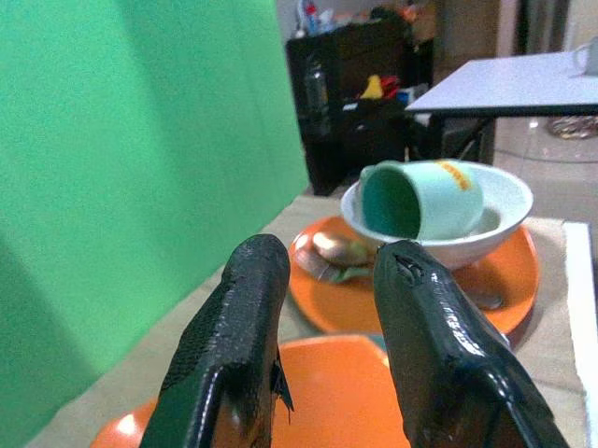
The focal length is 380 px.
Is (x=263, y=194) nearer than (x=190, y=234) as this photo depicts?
No

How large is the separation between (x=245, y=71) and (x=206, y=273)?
0.220 metres

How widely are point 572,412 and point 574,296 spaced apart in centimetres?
10.6

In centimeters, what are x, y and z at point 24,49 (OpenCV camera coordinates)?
(-17.5, -10.8, 24.0)

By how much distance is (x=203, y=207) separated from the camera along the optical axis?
0.381 m

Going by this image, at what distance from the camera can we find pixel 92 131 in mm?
281

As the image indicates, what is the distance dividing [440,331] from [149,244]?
311 millimetres

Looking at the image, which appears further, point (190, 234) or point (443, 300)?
point (190, 234)

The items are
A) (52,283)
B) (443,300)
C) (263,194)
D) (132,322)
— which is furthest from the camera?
(263,194)

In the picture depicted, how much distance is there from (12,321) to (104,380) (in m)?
0.085

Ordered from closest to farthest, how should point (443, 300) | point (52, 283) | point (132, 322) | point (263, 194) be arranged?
1. point (443, 300)
2. point (52, 283)
3. point (132, 322)
4. point (263, 194)

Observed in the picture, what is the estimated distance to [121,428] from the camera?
0.196m

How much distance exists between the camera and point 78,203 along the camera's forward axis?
27.7 centimetres

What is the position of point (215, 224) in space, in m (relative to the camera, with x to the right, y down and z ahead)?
(-0.092, 0.003, 0.398)

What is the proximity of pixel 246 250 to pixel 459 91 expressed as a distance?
0.965m

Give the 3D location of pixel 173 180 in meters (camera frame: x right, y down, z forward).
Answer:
(-0.119, -0.037, 0.348)

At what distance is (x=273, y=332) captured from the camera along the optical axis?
0.225ft

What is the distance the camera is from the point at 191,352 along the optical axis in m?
0.060

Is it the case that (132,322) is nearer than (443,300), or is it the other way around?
(443,300)

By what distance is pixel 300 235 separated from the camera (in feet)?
1.333

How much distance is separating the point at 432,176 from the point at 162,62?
245mm

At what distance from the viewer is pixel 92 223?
11.31 inches

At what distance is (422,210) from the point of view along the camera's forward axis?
286 mm
